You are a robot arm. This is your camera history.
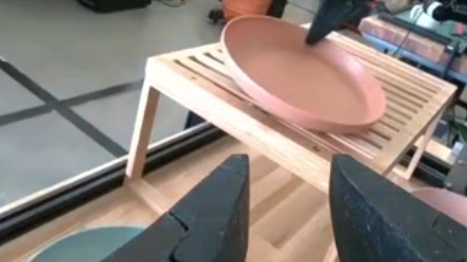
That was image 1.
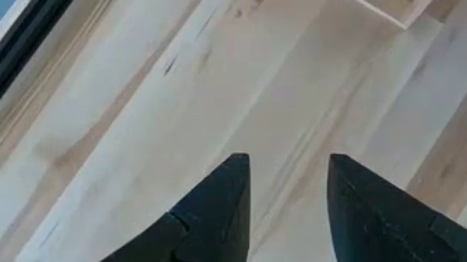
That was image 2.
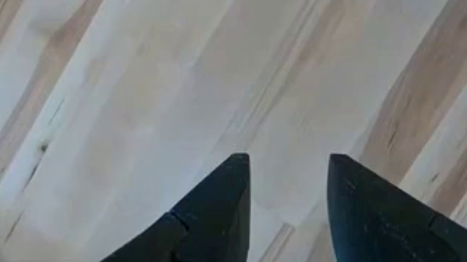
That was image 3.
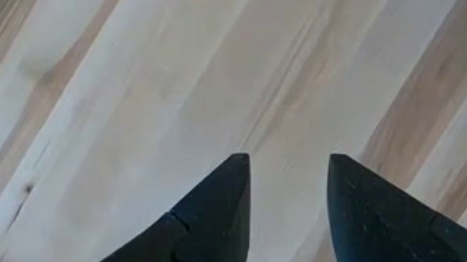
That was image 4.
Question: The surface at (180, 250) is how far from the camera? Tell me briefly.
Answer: 0.07 metres or so.

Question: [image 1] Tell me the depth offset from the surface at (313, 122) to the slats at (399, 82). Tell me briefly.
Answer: Approximately 0.21 metres.

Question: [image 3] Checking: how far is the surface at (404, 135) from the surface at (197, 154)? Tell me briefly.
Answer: Roughly 0.16 metres in a straight line.

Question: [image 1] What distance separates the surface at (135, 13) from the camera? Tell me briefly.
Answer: Depth: 3.66 metres.

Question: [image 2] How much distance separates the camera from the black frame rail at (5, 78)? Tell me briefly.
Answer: I'd say 0.40 metres.

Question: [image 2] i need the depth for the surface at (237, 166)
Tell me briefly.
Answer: The depth is 0.10 metres.

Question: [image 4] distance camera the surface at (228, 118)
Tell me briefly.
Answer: The depth is 0.36 metres.

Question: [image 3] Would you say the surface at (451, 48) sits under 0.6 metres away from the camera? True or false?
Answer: true

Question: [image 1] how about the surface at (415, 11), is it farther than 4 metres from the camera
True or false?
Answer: false

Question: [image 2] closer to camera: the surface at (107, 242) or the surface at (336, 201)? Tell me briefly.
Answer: The surface at (336, 201), it seems.

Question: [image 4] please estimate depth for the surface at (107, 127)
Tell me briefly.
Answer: About 0.38 metres.

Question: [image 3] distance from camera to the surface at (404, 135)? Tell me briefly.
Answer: Estimated at 0.34 metres.

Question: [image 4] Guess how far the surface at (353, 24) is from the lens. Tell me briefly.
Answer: It's 0.35 metres away.

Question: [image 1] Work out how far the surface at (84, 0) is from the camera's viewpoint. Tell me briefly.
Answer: 3.49 metres.

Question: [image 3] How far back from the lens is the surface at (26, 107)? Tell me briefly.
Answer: The depth is 0.38 metres.

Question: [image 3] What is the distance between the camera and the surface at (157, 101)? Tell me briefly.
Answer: About 0.37 metres.

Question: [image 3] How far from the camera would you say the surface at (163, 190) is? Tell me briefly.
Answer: Approximately 0.38 metres.

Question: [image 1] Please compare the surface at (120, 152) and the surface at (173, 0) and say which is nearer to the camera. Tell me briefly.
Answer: Going with the surface at (120, 152).

